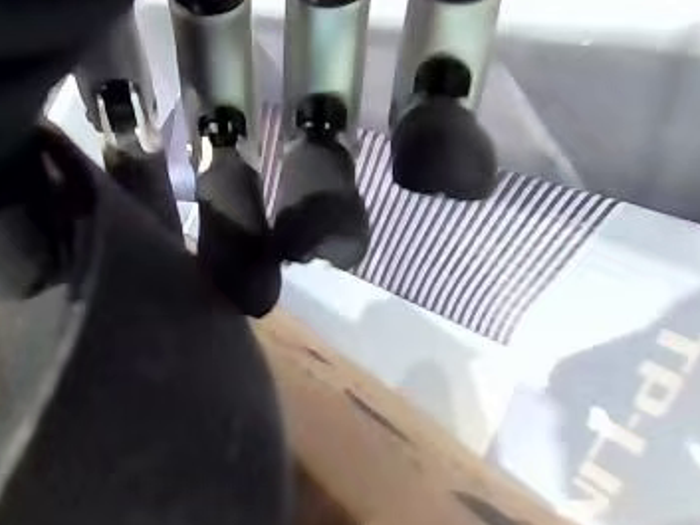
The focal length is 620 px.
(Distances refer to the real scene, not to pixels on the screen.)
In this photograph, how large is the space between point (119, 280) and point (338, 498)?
53mm

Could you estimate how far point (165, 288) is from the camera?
9.1 centimetres

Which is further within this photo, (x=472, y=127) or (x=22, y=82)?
(x=472, y=127)

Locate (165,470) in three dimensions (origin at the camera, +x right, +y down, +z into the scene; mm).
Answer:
(-26, 29, 86)

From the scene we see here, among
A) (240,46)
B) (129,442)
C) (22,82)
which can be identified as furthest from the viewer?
(240,46)

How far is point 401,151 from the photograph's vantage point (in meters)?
0.117

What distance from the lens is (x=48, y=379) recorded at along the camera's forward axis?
0.076m

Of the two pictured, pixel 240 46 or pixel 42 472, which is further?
pixel 240 46

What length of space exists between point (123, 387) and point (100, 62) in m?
0.064

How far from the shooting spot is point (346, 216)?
0.104 meters

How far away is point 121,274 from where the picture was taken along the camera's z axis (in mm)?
83

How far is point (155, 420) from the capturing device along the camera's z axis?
3.40 inches

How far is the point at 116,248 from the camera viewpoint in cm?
8.1

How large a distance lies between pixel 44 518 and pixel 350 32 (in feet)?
0.296

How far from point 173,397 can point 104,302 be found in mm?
18

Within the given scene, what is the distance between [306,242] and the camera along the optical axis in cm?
10.2

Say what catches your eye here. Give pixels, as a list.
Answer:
- white box (661, 389)

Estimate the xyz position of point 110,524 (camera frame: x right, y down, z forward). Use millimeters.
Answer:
(-30, 33, 78)
